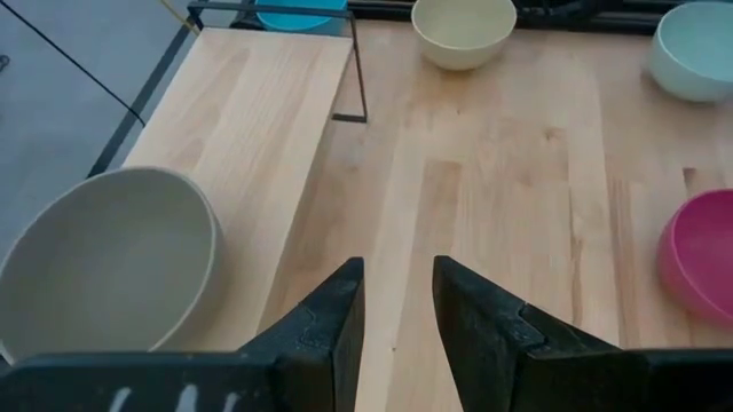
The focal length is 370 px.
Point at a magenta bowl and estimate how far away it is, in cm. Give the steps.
Location: (695, 240)
Endpoints: (695, 197), (695, 313)
Size in pixels = 313 - 197 = 116 px
True size: about 12.0 cm
Depth = focal length * true size / size in pixels = 370 * 12.0 / 116 = 38.3 cm
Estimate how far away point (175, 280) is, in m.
0.297
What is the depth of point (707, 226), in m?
0.412
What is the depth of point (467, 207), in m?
0.483
